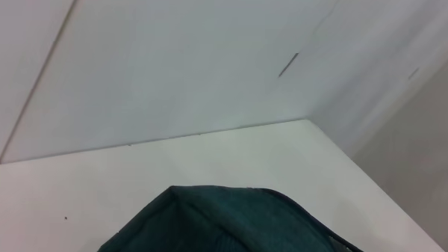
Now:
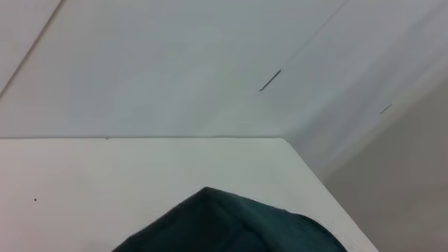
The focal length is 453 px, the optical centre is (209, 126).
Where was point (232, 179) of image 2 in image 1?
[259, 169]
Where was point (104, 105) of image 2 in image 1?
[122, 113]
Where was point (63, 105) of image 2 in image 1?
[81, 120]
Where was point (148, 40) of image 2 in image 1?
[157, 45]
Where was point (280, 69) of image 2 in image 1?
[296, 53]
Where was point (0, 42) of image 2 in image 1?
[10, 70]
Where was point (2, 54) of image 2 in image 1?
[14, 80]
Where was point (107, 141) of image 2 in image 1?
[129, 147]
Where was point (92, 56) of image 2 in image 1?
[104, 69]
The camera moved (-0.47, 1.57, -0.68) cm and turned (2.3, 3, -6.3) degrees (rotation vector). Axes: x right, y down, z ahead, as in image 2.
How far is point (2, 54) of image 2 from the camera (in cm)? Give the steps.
In image 1: (14, 80)
Lens distortion: small
Corrected for the turn = (14, 80) rotated by (-2.3, -3, 6.3) degrees = (-8, 75)
Parallax in y = 75 - 54 = 21 px
Pixels from centre = 75 - 126 = -51 px
Depth = (focal length * move down - pixels from centre * move ahead) / parallax = (453 * 1.57 - (-51) * (-0.68)) / 21 = (711.21 - 34.68) / 21 = 676.53 / 21 = 32.2 cm
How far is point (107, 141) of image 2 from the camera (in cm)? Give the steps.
In image 1: (129, 147)
Lens distortion: small
Corrected for the turn = (129, 147) rotated by (-2.3, -3, 6.3) degrees = (101, 155)
Parallax in y = 155 - 141 = 14 px
Pixels from centre = 155 - 126 = 29 px
Depth = (focal length * move down - pixels from centre * move ahead) / parallax = (453 * 1.57 - 29 * (-0.68)) / 14 = (711.21 - (-19.72)) / 14 = 730.93 / 14 = 52.2 cm
